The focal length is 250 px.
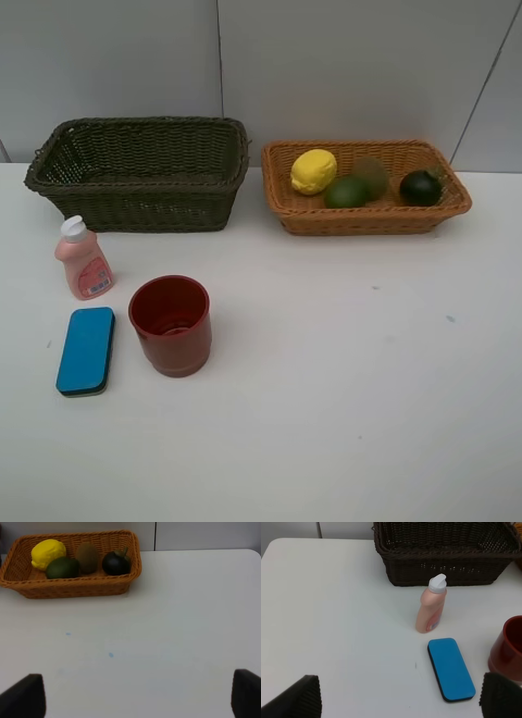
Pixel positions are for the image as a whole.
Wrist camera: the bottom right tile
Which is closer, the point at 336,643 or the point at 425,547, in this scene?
the point at 336,643

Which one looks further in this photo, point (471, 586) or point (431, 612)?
point (471, 586)

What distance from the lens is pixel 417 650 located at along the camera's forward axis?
0.441 meters

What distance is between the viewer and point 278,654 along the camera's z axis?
0.420 m

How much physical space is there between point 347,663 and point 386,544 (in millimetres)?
302

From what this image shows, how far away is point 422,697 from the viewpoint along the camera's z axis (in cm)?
38.5

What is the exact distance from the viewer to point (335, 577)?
552 mm

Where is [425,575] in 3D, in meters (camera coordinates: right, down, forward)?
(0.066, -0.095, 0.514)

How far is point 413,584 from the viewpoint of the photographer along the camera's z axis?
0.541 meters

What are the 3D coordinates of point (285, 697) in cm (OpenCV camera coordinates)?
(-4.2, 2.9, 9.6)

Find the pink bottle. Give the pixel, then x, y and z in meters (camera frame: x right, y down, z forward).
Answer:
[430, 609], at (0.062, -0.020, 0.421)

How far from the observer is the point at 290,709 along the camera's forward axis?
0.091 meters

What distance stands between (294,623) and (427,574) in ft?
0.911

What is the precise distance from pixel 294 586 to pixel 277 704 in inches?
18.74

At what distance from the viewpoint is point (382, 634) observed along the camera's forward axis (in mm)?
461

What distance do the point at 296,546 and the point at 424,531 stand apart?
0.315 metres

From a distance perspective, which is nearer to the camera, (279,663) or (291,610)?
(279,663)

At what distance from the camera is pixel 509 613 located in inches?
20.13
